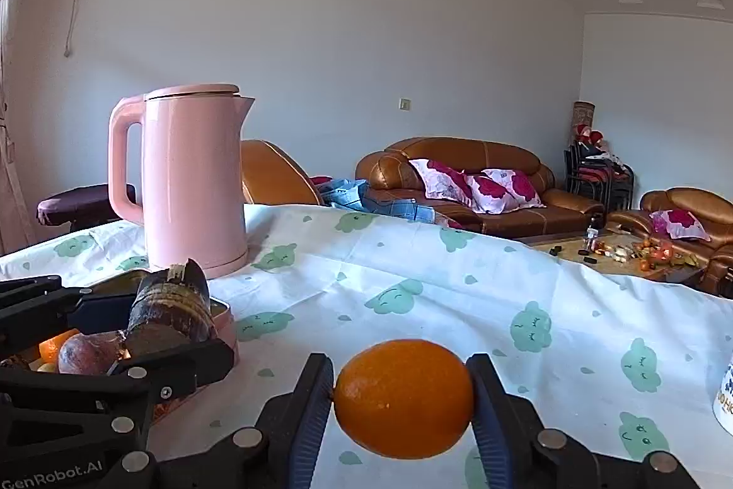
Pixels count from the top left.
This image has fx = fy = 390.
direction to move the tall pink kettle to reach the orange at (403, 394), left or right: right
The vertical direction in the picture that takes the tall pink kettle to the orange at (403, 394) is down.
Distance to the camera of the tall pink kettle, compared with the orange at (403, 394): farther.
